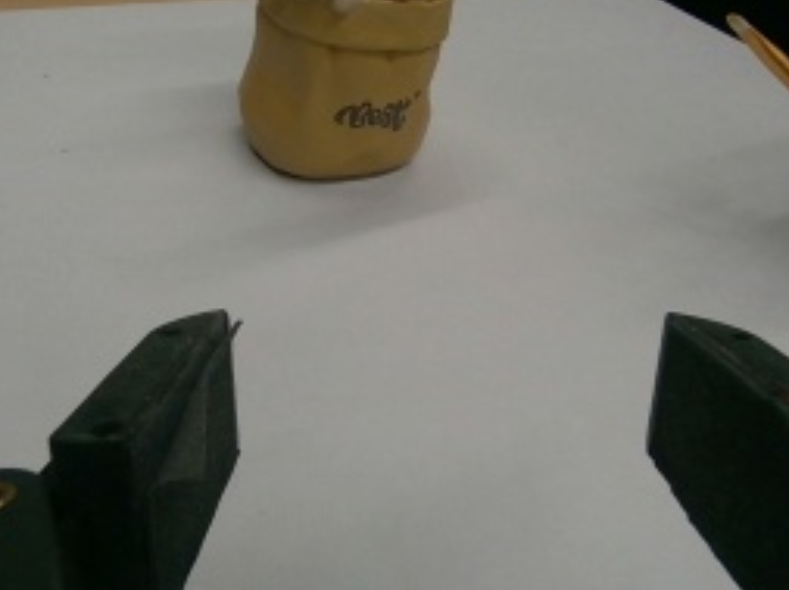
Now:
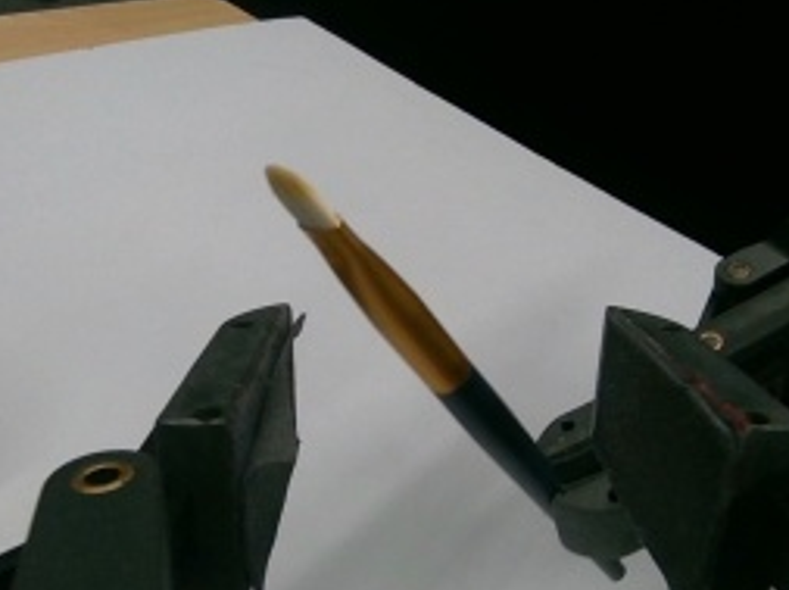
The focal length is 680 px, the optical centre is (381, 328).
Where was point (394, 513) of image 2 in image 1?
[749, 272]
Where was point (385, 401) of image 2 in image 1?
[731, 213]
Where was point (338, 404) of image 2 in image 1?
[696, 208]
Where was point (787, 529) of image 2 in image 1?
on the gripper
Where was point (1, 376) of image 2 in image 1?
[471, 149]
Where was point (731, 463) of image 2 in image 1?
on the gripper
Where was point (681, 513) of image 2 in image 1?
on the gripper
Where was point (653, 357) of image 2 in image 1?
on the gripper
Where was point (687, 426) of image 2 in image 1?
on the gripper
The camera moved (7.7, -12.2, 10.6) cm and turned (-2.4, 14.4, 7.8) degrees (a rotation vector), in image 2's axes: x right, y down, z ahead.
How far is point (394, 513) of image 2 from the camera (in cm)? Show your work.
Same point in image 1: (749, 272)
Lens distortion: small
With the camera's turn undone = (749, 272) rotated by (2.4, -14.4, -7.8) degrees = (541, 215)
Parallax in y = 215 - 513 = -298 px
Pixels from centre = 215 - 328 = -113 px
Depth = (focal length * move down - pixels from centre * move ahead) / parallax = (680 * (-12.2) - (-113) * 10.6) / (-298) = (-8296 - (-1197.8)) / (-298) = -7098.2 / (-298) = 23.8 cm
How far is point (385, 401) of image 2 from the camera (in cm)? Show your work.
Same point in image 1: (731, 213)
Lens distortion: small
With the camera's turn undone = (731, 213) rotated by (2.4, -14.4, -7.8) degrees = (520, 163)
Parallax in y = 163 - 401 = -238 px
Pixels from centre = 163 - 328 = -165 px
Depth = (focal length * move down - pixels from centre * move ahead) / parallax = (680 * (-12.2) - (-165) * 10.6) / (-238) = (-8296 - (-1749)) / (-238) = -6547 / (-238) = 27.5 cm
